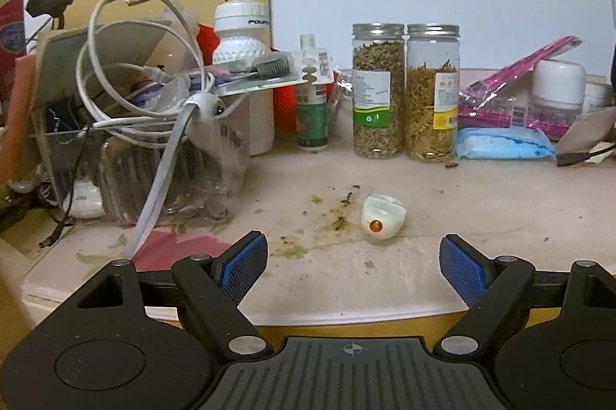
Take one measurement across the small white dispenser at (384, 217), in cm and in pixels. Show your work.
Real size ≈ 3.0 cm
Edge pixels: (360, 213), (405, 222)
Size in the image = √((405 - 360)² + (222 - 213)²) = 46 px
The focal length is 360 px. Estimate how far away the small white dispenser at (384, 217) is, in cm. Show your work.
Depth = focal length · real size / size in the image = 360 · 3.0 / 46 = 23.5 cm
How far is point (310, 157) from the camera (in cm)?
40.3
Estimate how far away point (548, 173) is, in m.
0.34
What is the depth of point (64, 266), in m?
0.19
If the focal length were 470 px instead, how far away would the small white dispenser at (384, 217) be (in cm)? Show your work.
Depth = focal length · real size / size in the image = 470 · 3.0 / 46 = 30.7 cm
